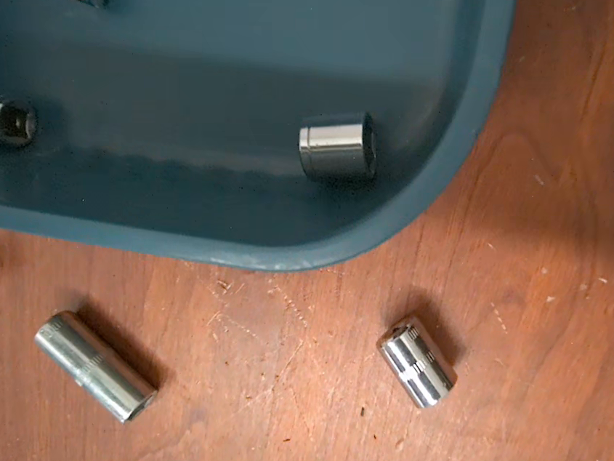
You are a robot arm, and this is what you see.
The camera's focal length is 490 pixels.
depth from camera for the surface at (544, 183)
Use cm.
Answer:
Approx. 15.4 cm
what is distance between the surface at (500, 137) and the surface at (543, 387)
Use cm.
Answer:
Approx. 8.5 cm
The surface at (543, 387) is it farther from camera than the surface at (159, 91)?
Answer:
No
Estimate how far the surface at (400, 331) lies from the surface at (159, 91) in the physical scene. Use cm.
Answer:
Approx. 12.1 cm
How far back from the lens is the surface at (400, 331)? Use cm.
Answer:
Approx. 16.8 cm
